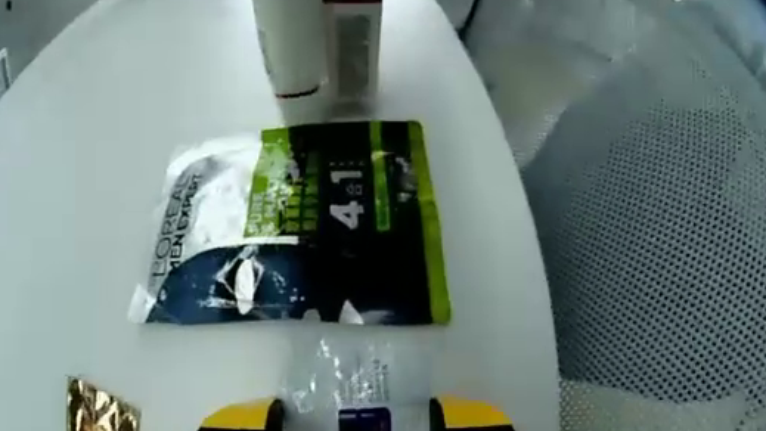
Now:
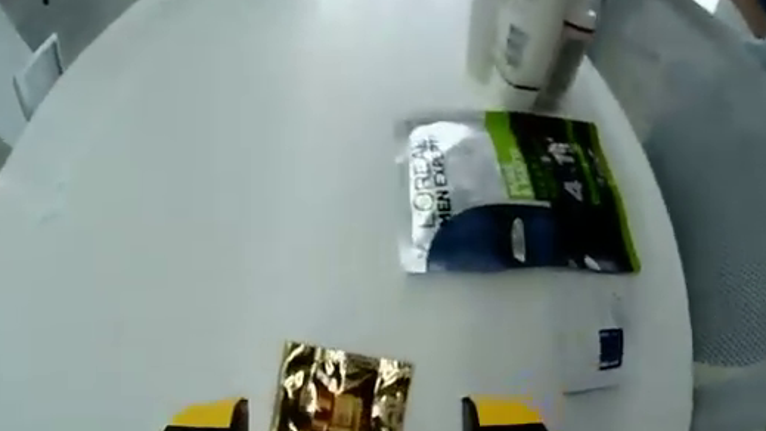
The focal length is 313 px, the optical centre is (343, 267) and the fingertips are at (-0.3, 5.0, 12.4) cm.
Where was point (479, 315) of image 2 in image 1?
[199, 371]
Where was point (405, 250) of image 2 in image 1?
[137, 299]
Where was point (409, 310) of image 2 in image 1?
[142, 359]
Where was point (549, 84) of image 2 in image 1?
[339, 82]
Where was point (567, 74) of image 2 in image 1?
[359, 65]
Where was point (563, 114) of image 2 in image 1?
[373, 116]
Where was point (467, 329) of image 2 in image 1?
[182, 383]
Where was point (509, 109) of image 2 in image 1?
[291, 123]
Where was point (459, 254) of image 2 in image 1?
[182, 305]
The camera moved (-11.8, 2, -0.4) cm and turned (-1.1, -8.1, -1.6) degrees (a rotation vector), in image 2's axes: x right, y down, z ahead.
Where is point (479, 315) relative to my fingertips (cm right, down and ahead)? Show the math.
Match in image 1: (199, 371)
Lens distortion: too large to triangulate
Estimated depth ~ 14.2 cm
Right of the camera ~ 6.6 cm
Down from the camera ~ 2.4 cm
Offset = (right, down, depth) - fingertips = (6.6, 2.4, 14.2) - (-0.3, 5.0, 12.4) = (6.9, -2.6, 1.8) cm
Would the fingertips close on that exact spot? no
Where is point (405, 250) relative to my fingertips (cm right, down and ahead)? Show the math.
Match in image 1: (137, 299)
Lens distortion: too large to triangulate
Estimated depth ~ 15.8 cm
Right of the camera = (x - centre x) * depth / focal length = (405 - 343) * 15.8 / 313 = 3.1 cm
Down from the camera = (y - centre y) * depth / focal length = (250 - 267) * 15.8 / 313 = -0.9 cm
Offset = (right, down, depth) - fingertips = (3.1, -0.9, 15.8) - (-0.3, 5.0, 12.4) = (3.4, -5.9, 3.4) cm
Would the fingertips close on that exact spot? no
